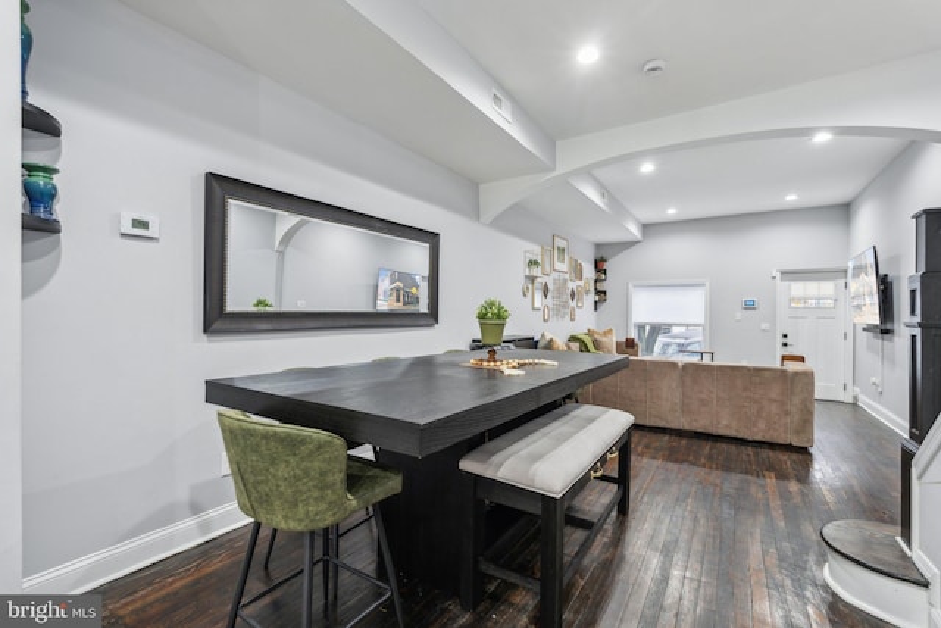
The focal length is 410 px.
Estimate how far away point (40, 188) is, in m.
1.562
